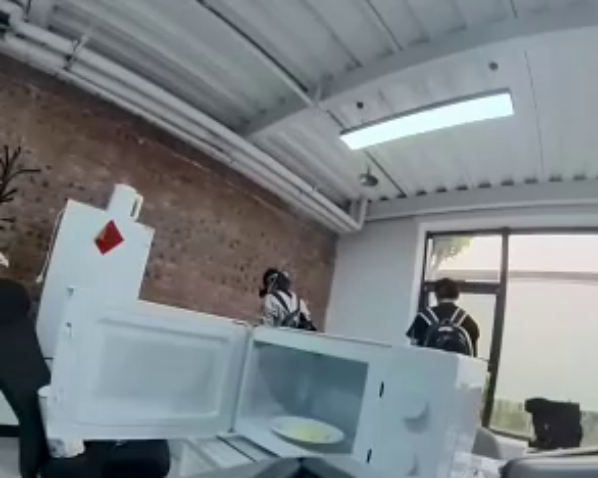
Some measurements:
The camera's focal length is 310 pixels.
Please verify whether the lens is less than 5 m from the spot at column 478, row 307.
yes
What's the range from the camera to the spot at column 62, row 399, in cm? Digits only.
33.2
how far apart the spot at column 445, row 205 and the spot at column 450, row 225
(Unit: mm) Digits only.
244
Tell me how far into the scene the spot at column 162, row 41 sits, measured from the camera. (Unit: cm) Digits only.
184.3
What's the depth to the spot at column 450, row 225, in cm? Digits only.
304.4
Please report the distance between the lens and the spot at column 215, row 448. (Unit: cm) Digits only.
47.2
